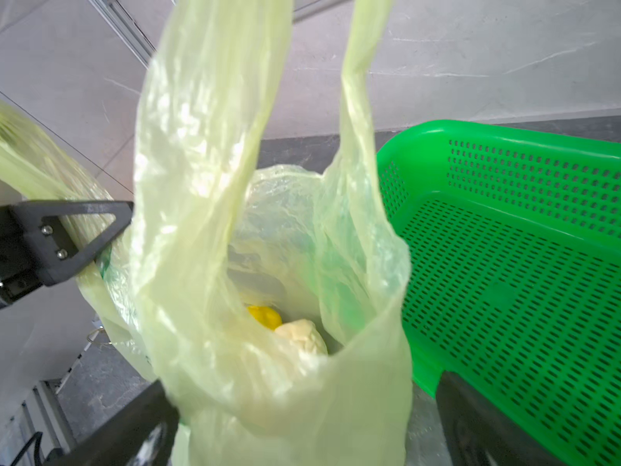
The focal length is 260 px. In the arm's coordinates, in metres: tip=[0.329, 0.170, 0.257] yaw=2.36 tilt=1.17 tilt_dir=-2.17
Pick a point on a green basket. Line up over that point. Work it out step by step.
Green basket: pixel (549, 228)
Going straight down, the gripper lands at: (409, 431)
Error right in the picture: about 0.199 m
Error up in the picture: about 0.179 m
Picture right, in the arm's axes = (cos(yaw), sin(yaw)) = (cos(2.36), sin(2.36)) = (-0.710, 0.704)
Picture up, in the arm's axes = (-sin(yaw), cos(yaw)) = (-0.704, -0.710)
Move = error right * picture right + error up * picture up = 0.199 * (-0.710, 0.704) + 0.179 * (-0.704, -0.710) = (-0.267, 0.013) m
New position = tip + move = (0.329, 0.170) + (-0.267, 0.013) = (0.062, 0.183) m
Length of the move = sqrt((-0.267)^2 + 0.013^2) = 0.267 m
Already lined up (within 0.02 m)? 0.267 >= 0.02, so no
